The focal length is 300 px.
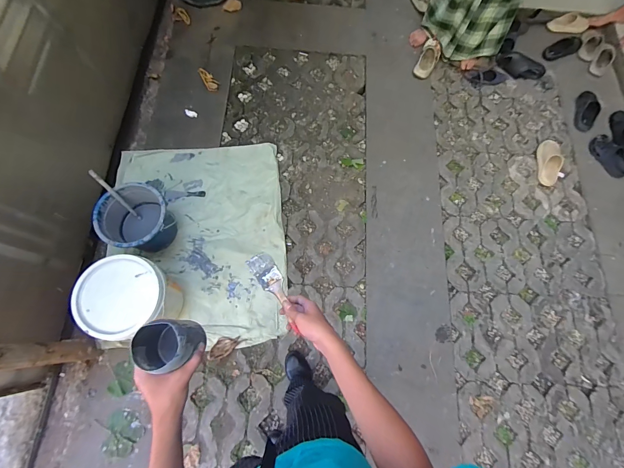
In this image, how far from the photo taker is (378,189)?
5.443 ft

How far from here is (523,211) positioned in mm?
1673

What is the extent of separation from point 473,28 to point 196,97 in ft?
5.29

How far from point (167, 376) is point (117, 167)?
155.6 centimetres

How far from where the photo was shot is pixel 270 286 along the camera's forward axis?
2.083 ft

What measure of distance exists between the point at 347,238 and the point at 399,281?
333 mm

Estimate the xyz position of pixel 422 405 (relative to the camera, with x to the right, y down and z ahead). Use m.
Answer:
(0.499, 0.773, 1.372)

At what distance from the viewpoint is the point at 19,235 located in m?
1.18

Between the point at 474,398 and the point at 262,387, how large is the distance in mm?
970

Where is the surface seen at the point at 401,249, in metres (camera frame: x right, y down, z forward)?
(0.459, 0.078, 1.561)

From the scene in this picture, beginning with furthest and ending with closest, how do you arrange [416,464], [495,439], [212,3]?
[212,3] → [495,439] → [416,464]

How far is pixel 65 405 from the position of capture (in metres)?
1.40

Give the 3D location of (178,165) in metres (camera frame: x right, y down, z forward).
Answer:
(-0.727, -0.372, 1.664)

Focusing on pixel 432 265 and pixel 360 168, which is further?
pixel 360 168

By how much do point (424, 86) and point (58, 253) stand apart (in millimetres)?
2136

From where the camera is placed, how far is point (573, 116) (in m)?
1.87

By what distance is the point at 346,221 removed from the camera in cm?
161.6

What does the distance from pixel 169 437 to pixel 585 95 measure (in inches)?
108.39

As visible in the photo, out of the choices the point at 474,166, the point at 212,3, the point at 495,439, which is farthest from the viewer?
the point at 212,3

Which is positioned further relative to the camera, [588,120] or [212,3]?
[212,3]

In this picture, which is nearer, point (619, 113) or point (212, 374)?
point (212, 374)

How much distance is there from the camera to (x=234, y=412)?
137.9 cm

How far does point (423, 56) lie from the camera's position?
191.5cm
